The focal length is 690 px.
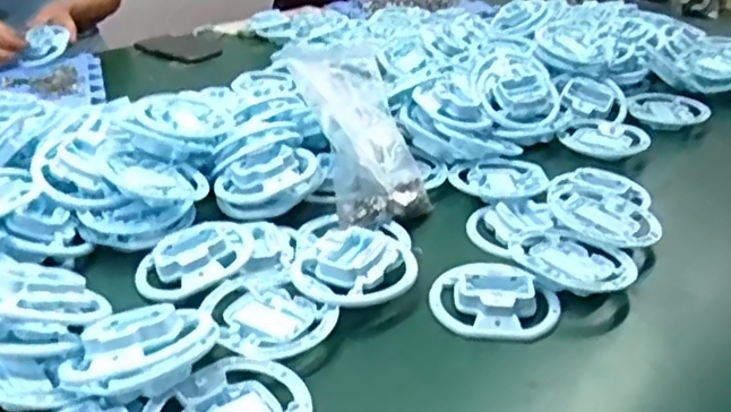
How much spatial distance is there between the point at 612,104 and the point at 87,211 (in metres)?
0.662

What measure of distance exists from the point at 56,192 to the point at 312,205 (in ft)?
0.826

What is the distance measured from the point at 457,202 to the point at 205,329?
336mm

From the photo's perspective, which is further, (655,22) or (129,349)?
(655,22)

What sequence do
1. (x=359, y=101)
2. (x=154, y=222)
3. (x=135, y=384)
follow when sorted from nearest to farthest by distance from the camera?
(x=135, y=384) → (x=154, y=222) → (x=359, y=101)

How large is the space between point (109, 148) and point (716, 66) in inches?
33.39

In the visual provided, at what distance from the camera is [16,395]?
44.2 centimetres

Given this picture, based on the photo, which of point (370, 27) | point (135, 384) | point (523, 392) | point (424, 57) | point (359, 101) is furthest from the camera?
point (370, 27)

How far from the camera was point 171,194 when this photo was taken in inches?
26.00

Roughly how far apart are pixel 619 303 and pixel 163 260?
39.4 centimetres

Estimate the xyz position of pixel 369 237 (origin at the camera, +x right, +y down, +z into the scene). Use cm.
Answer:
(0.4, 2.8, 61.0)

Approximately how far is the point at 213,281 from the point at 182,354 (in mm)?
127

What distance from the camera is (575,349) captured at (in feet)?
1.758

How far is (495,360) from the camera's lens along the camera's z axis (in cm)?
51.8

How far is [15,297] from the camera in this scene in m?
0.487

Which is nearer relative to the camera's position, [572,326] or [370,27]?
[572,326]

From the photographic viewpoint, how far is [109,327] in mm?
495

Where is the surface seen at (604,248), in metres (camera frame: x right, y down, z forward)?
(0.219, 0.039, 0.633)

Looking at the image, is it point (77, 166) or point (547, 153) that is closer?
point (77, 166)

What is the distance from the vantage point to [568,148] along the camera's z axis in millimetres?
848

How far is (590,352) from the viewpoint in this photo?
533mm

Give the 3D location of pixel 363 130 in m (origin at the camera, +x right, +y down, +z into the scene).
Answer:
(-0.002, -0.078, 0.712)

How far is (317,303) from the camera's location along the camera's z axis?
0.555 metres
